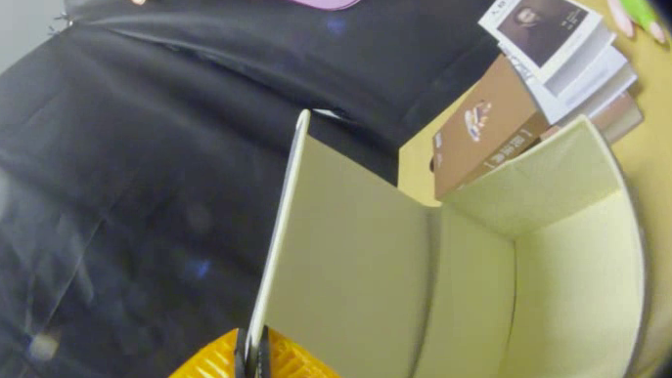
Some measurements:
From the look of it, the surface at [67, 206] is 545 mm from the camera.
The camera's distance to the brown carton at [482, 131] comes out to 514 mm.
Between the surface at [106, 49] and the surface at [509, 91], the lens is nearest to the surface at [509, 91].
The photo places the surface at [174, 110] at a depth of 789 mm.
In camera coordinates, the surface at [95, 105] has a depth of 696 mm.
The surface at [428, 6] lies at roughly 682 mm from the camera.
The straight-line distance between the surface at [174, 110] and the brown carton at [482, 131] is 764 mm.
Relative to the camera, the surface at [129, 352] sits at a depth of 464 mm.
